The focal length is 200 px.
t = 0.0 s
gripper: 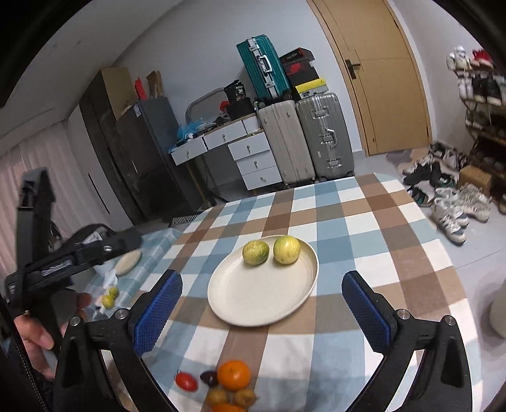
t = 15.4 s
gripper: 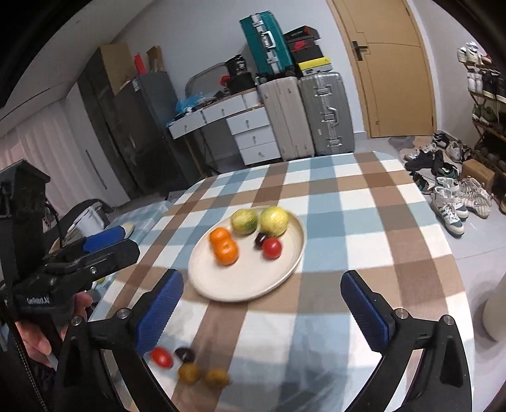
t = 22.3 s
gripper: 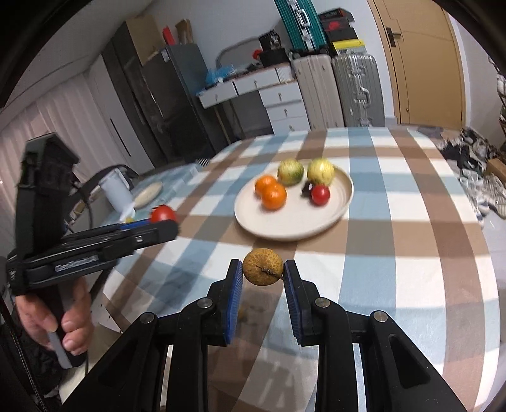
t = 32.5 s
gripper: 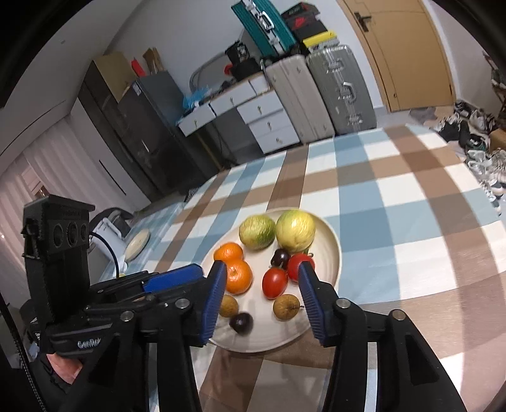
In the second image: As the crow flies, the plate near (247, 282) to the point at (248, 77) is 207cm.
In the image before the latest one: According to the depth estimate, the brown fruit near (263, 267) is 13cm from the camera.
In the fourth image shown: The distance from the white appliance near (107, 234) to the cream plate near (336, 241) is 121cm.
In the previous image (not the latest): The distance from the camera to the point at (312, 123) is 183cm.
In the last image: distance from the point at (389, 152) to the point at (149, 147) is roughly 257cm
